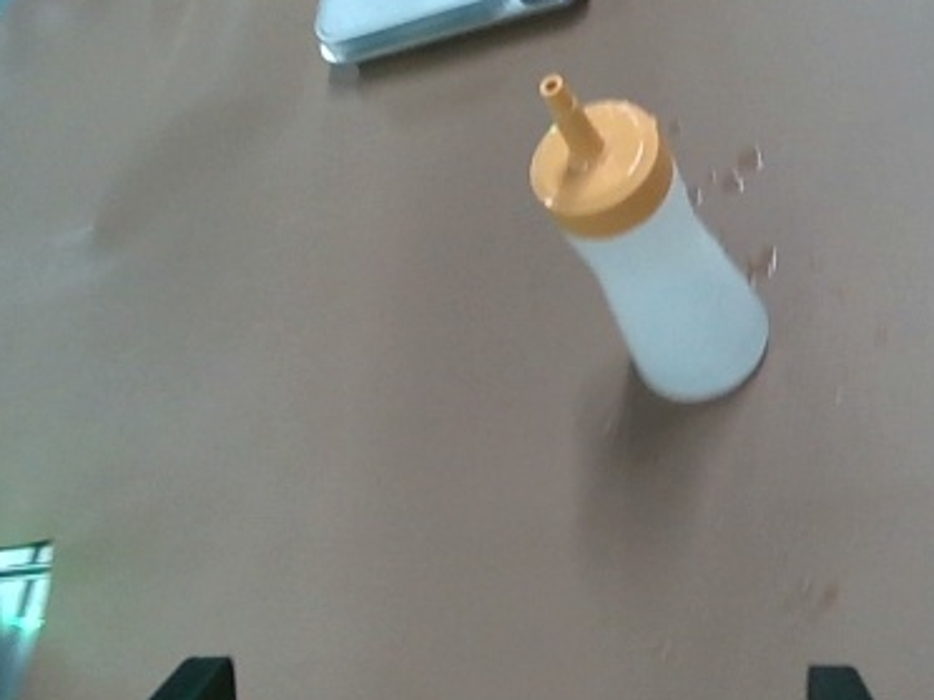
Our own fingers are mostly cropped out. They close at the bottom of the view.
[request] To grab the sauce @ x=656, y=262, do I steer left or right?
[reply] It's right for the sauce @ x=656, y=262.
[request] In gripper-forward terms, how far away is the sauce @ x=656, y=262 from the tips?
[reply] 9.2in forward.
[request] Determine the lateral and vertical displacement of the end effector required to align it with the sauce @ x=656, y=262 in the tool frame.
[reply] It's 1.5in right and 2.4in up in the gripper's frame.
